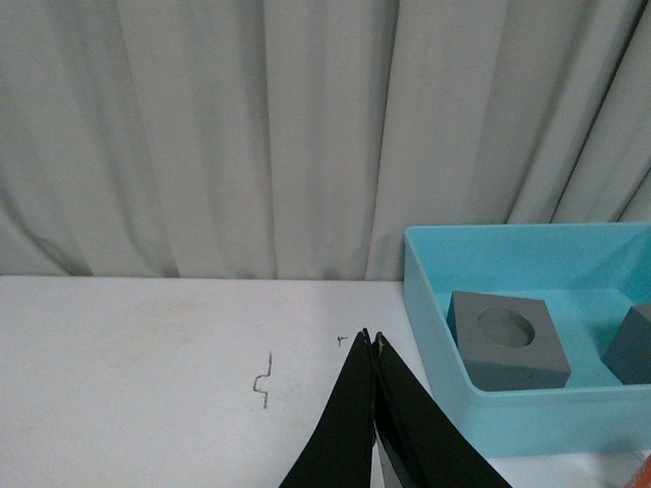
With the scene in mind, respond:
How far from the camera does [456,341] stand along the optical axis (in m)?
0.363

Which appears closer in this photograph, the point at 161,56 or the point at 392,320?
the point at 161,56

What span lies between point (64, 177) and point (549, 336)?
1.716ft

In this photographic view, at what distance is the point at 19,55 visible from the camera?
0.371 m

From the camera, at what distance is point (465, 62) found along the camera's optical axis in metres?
0.376

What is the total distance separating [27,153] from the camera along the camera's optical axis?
446mm

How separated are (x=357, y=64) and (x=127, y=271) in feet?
1.319

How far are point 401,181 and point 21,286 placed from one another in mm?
520

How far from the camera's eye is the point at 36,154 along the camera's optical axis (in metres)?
0.443

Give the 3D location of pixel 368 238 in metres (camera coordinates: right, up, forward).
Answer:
(0.055, 0.014, 0.512)

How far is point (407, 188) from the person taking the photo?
456mm

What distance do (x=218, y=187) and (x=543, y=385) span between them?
379 mm

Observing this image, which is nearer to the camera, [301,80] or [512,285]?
[301,80]

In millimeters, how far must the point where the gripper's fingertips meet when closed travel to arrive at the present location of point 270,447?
308

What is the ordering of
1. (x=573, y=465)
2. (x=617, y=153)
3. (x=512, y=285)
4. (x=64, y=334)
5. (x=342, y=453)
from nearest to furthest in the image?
(x=342, y=453)
(x=573, y=465)
(x=617, y=153)
(x=64, y=334)
(x=512, y=285)

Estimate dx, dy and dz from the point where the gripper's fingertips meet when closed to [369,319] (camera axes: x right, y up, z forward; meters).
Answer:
(0.046, -0.064, 0.393)

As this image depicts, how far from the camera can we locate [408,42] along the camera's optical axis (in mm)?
362

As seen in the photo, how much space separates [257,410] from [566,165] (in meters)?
0.434

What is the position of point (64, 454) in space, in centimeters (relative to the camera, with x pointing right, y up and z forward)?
(-23.0, -18.1, 35.5)

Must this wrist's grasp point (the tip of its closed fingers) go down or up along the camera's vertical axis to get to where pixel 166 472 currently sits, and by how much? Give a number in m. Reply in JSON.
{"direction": "down", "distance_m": 0.168}

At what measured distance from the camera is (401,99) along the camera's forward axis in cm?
39.3

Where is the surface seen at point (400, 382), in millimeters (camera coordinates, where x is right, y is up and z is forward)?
(15, -26, 79)

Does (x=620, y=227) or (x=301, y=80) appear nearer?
(x=301, y=80)

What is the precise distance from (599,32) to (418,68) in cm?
16.9

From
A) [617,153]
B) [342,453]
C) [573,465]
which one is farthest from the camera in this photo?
[617,153]

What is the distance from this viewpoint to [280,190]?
0.462 m

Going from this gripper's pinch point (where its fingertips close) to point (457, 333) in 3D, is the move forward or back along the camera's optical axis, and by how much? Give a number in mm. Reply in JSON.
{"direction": "forward", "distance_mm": 264}
